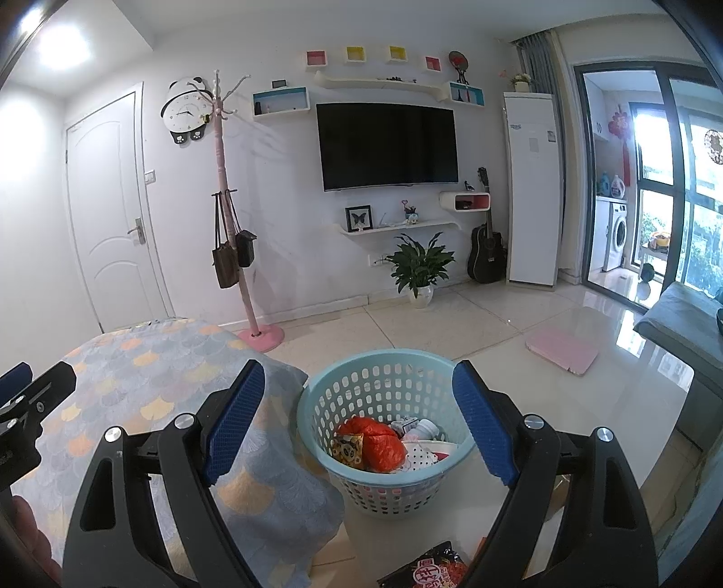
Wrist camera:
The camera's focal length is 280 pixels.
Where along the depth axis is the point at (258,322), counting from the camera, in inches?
78.0 inches.
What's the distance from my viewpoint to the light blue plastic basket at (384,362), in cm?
48.8 centimeters.
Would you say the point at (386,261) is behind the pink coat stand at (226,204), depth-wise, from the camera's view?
Yep.
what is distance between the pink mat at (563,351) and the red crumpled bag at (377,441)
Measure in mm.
750 millimeters.
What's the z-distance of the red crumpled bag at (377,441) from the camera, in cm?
39.7 centimeters.
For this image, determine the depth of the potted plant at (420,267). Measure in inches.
72.2 inches.
